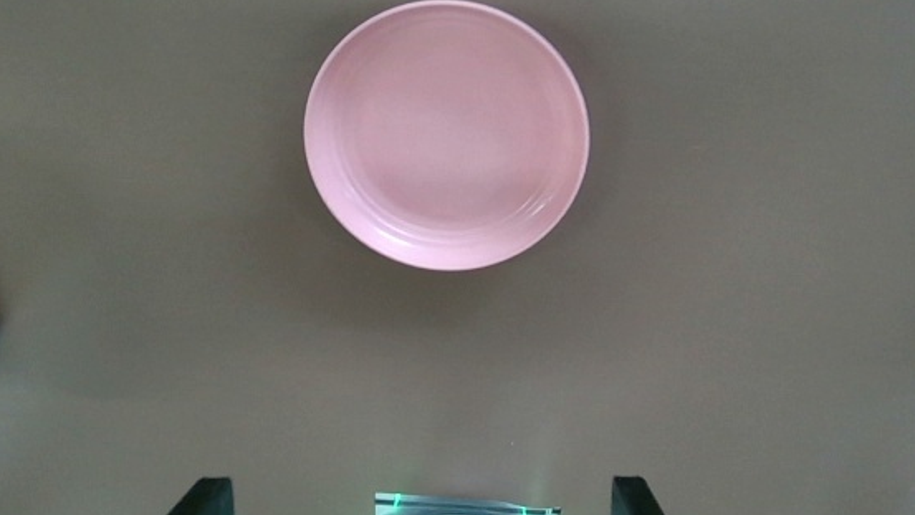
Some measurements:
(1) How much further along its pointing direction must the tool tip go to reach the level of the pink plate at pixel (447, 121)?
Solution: 12.3 in more.
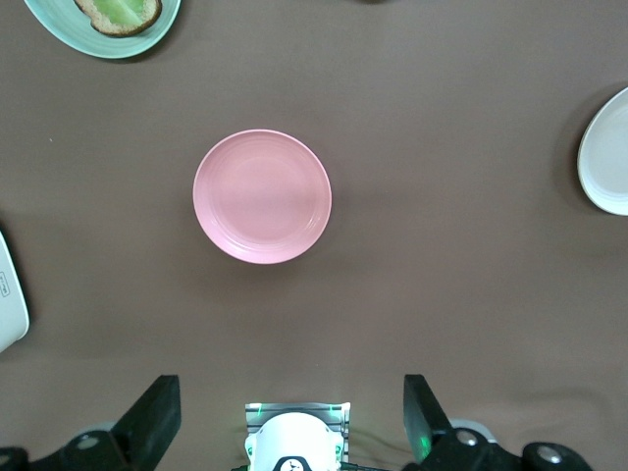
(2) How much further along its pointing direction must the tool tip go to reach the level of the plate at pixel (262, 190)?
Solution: 16.3 in more.
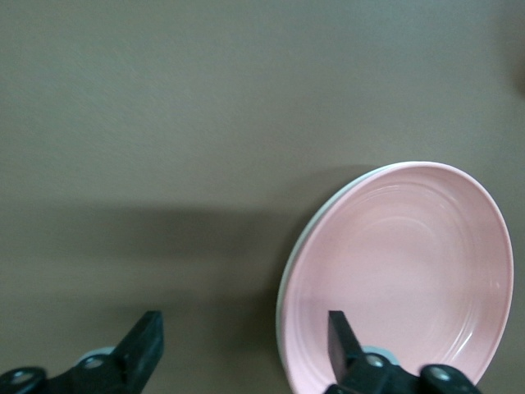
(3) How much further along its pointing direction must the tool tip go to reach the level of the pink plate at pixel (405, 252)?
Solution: 3.0 in more.
